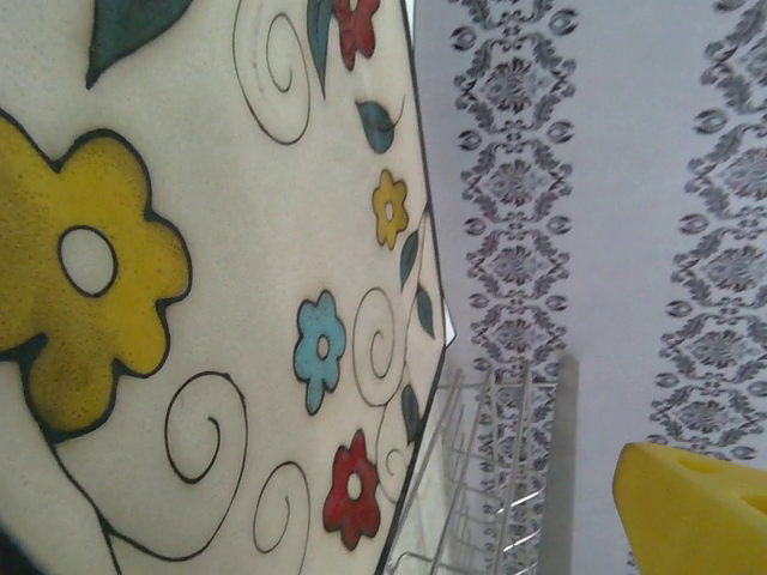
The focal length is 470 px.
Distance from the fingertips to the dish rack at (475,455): 37 centimeters.
